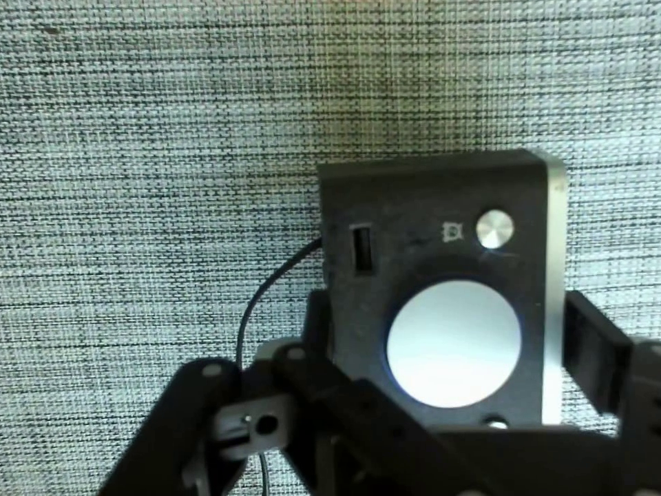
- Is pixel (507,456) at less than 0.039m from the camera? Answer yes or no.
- no
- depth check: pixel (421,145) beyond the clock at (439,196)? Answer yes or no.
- yes
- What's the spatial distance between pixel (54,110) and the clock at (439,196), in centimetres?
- approx. 15.5cm
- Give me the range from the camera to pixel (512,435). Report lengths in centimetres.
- approx. 9.3cm
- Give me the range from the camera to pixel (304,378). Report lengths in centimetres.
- approx. 11.0cm
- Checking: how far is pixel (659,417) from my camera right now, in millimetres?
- approx. 87mm
